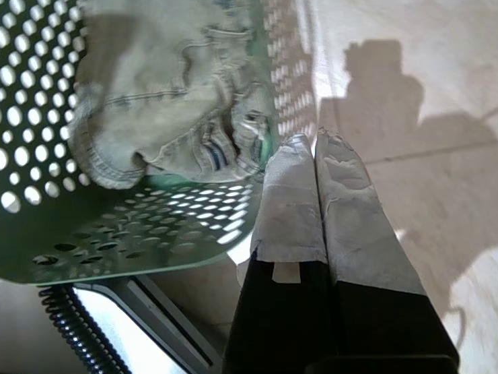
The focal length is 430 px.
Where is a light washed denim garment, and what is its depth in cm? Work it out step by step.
Position in the image: (171, 110)
Edges: (76, 79), (271, 98)
Apparent span = √((271 - 76)² + (98 - 79)²) = 196 px
Physical span ≈ 23.2 cm
Depth = focal length · physical span / apparent span = 430 · 23.2 / 196 = 50.9 cm
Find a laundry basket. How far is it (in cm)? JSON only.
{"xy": [43, 228], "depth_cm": 39.4}
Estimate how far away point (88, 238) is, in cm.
39.6
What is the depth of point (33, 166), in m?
0.420
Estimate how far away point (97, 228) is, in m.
0.418
